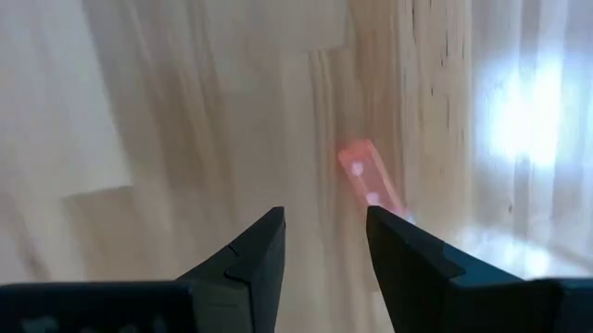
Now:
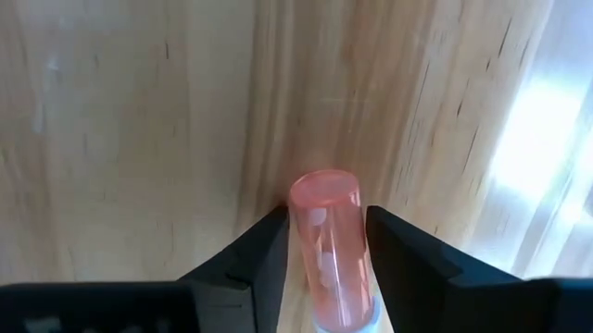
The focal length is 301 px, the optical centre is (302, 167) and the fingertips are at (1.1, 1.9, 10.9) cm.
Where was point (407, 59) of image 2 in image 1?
[391, 73]
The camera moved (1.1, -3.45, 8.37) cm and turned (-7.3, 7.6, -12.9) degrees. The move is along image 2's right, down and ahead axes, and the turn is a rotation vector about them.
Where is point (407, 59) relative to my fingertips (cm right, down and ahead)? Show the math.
Match in image 1: (391, 73)
Lens distortion: small
Without the rotation = (391, 73) rotated by (7.3, -7.6, 12.9) degrees = (375, 52)
Shift in x = 375 - 407 = -32 px
Pixels from centre = 375 - 302 = 73 px
Depth = (focal length × move right - pixels from centre × move ahead) / shift = (301 × 1.1 - 73 × 8.37) / (-32) = (331.1 - 611.01) / (-32) = -279.91 / (-32) = 8.7 cm
Right of the camera = (x - centre x) × depth / focal length = (407 - 302) × 8.7 / 301 = 3.0 cm
Down from the camera = (y - centre y) × depth / focal length = (59 - 167) × 8.7 / 301 = -3.1 cm
Offset = (right, down, depth) - fingertips = (3.0, -3.1, 8.7) - (1.1, 1.9, 10.9) = (1.9, -5.0, -2.2) cm
If I closed now, would that point be between the fingertips? no
